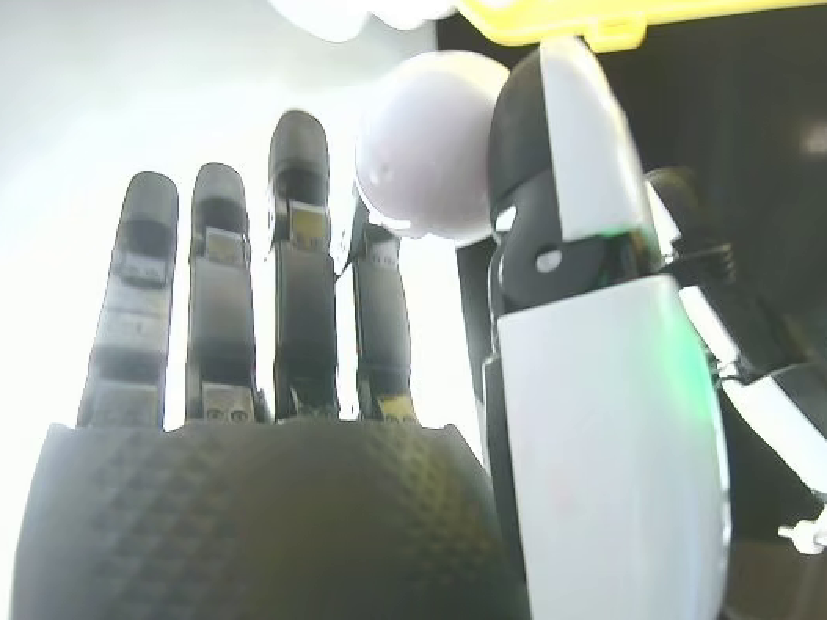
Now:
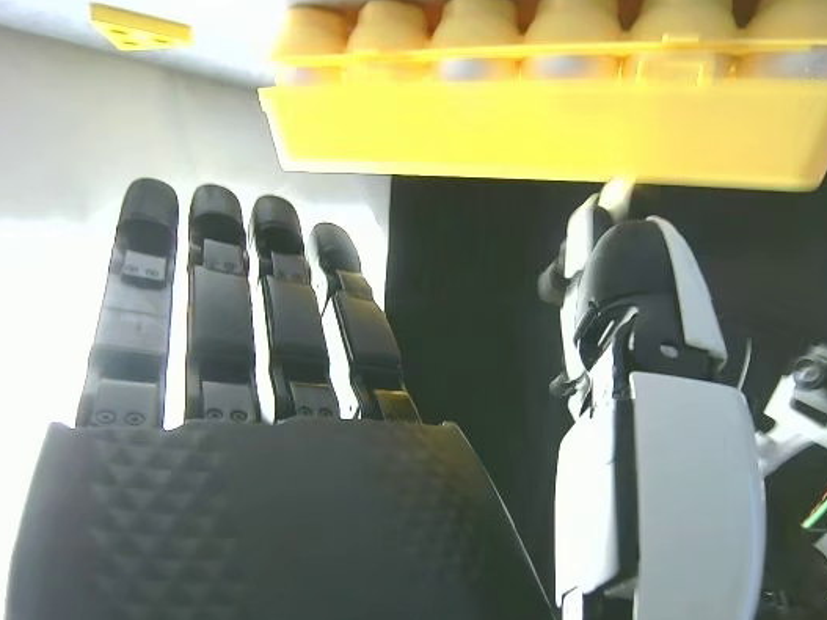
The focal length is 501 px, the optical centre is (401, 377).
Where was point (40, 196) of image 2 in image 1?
out of view
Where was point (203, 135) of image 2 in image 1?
[123, 67]
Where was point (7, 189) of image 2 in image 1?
out of view
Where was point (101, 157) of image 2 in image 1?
out of view
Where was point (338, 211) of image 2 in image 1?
[356, 108]
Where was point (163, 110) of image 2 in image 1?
[51, 51]
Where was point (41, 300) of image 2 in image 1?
out of view
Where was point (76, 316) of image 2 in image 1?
[45, 372]
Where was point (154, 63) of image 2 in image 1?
out of view
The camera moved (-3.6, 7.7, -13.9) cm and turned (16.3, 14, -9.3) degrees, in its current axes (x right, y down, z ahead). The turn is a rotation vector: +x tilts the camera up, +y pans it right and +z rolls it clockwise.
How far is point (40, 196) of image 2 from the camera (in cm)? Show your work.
Match in image 1: out of view, so can't triangulate
Estimated depth: about 33.6 cm
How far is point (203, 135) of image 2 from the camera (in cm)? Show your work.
Match in image 1: (123, 67)
Lens distortion: too large to triangulate
Estimated depth: about 42.0 cm
